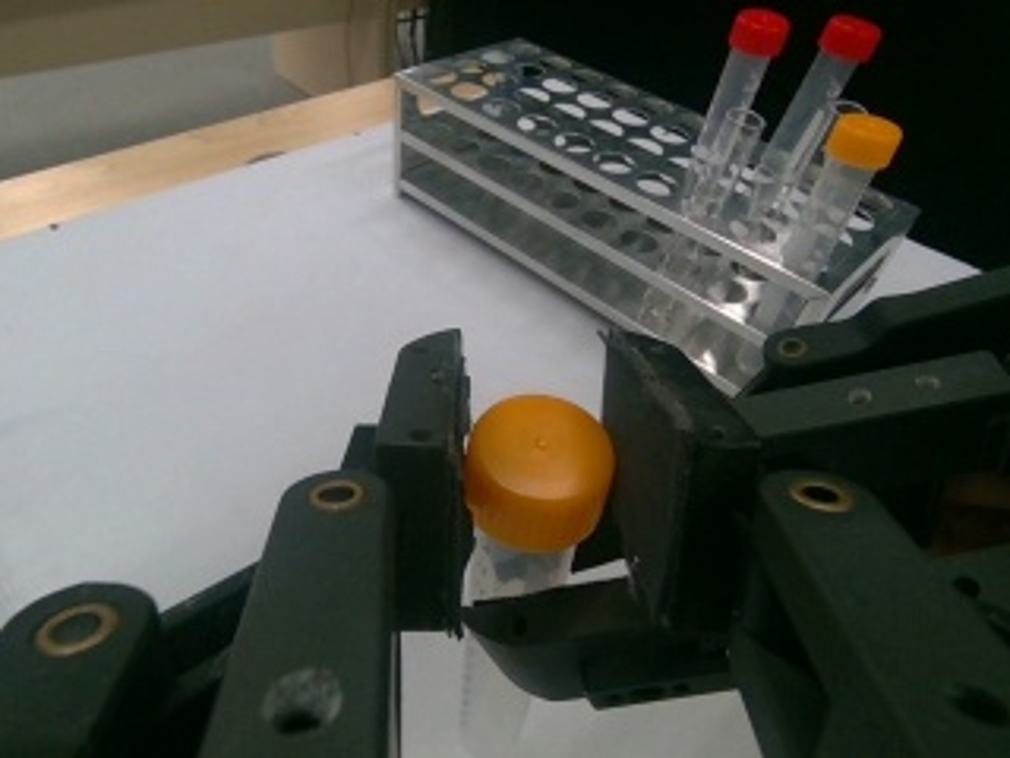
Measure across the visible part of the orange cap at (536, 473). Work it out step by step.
Real size ≈ 1.9 cm
Edge pixels: (518, 549), (555, 399)
Apparent size = √((555 - 518)² + (549 - 399)²) = 154 px
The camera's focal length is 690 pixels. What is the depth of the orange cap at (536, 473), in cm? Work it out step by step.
Depth = focal length × real size / apparent size = 690 × 1.9 / 154 = 8.5 cm
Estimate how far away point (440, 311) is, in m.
0.338
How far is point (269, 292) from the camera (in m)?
0.337
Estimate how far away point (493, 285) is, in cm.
35.6
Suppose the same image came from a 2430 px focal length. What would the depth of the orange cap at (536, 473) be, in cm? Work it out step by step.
Depth = focal length × real size / apparent size = 2430 × 1.9 / 154 = 30.0 cm
